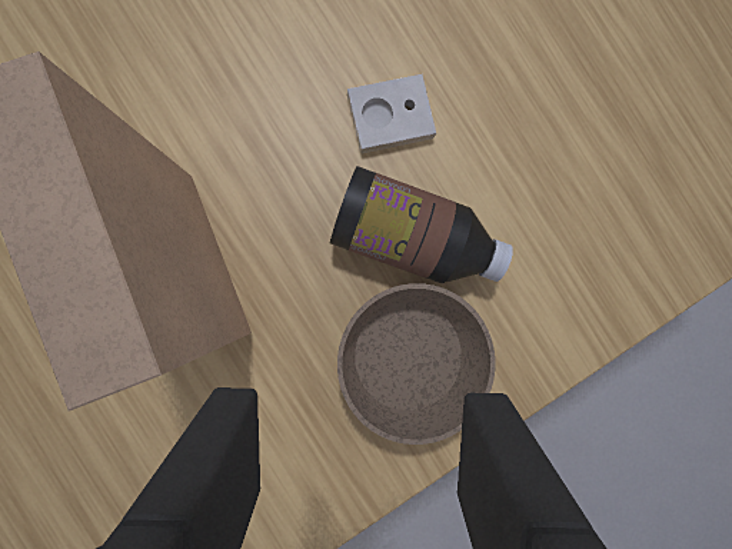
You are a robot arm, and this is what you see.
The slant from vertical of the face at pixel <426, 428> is 13°.
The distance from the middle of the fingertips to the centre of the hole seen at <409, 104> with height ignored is 0.194 m.
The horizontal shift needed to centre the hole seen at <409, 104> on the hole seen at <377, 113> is 0.027 m.
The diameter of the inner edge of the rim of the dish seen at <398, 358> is 0.107 m.
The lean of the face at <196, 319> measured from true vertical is 0°.
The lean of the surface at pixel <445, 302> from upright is 16°.
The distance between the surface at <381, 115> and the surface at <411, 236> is 0.121 m.
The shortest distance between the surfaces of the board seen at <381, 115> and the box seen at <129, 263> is 0.134 m.
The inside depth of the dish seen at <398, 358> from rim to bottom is 0.038 m.
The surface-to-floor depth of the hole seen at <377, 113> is 0.008 m.
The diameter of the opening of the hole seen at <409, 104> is 0.009 m.
